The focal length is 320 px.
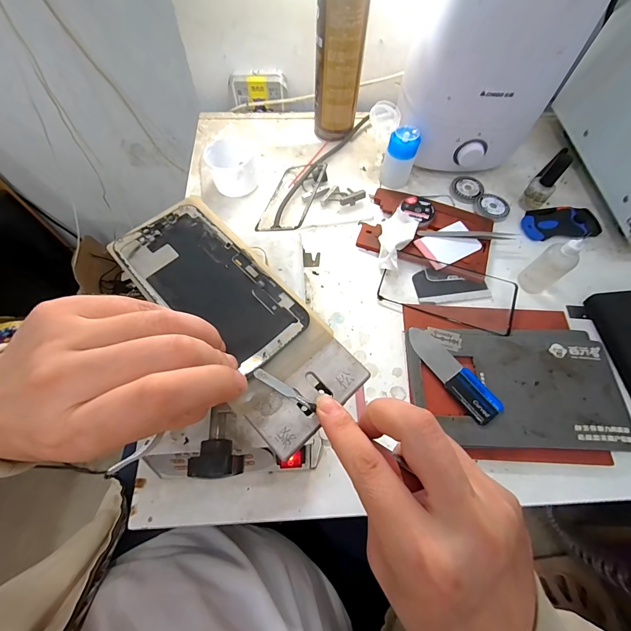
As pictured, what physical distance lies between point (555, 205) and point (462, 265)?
0.203 meters

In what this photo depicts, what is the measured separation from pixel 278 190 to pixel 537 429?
43.0cm

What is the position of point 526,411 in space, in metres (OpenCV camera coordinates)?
(0.219, 0.099, 0.333)

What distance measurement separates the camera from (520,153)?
20.59 inches

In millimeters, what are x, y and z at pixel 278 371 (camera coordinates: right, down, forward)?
(-23, 36, 202)

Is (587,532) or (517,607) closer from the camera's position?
(517,607)

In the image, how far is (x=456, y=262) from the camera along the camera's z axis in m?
0.412

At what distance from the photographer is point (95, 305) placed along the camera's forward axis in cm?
15.3

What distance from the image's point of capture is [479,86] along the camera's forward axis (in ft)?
1.225

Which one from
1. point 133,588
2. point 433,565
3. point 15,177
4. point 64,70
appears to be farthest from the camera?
point 15,177

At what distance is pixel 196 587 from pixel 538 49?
0.629 metres

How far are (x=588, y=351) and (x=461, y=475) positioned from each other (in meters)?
0.337

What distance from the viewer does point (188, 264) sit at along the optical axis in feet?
0.775

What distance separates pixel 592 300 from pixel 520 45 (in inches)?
11.79

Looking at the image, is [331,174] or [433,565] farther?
[331,174]

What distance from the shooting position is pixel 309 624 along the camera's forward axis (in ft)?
1.051

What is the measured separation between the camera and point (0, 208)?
868 mm

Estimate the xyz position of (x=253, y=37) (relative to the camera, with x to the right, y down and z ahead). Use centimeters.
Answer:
(-9.4, -41.9, 48.4)

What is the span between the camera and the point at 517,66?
13.95 inches

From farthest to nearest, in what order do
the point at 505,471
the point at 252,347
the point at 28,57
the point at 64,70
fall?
the point at 64,70
the point at 28,57
the point at 505,471
the point at 252,347

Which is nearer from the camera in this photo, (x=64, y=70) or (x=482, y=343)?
(x=482, y=343)

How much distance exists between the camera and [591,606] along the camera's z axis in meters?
0.839

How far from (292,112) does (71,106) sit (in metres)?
0.508
